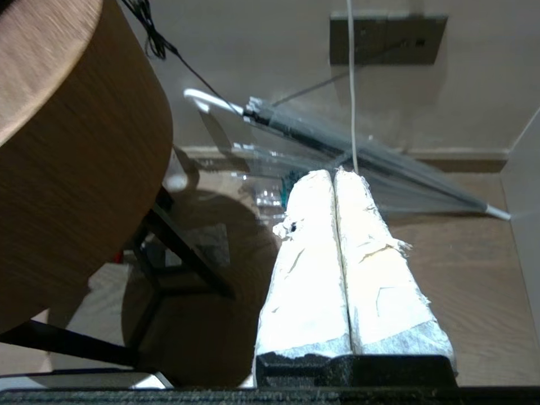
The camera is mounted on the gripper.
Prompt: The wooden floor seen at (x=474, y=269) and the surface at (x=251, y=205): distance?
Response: Approximately 20.1 inches

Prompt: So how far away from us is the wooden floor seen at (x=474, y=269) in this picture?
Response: Approximately 28.4 inches

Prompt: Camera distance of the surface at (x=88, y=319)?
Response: Approximately 31.3 inches

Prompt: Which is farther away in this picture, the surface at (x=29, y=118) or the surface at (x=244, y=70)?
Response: The surface at (x=244, y=70)

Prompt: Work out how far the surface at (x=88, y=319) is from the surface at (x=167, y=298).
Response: Approximately 6.8 inches

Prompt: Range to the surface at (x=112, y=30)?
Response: Approximately 12.2 inches

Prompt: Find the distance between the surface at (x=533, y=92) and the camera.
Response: Approximately 24.1 inches

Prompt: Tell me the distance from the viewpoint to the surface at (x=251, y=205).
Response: Approximately 34.2 inches

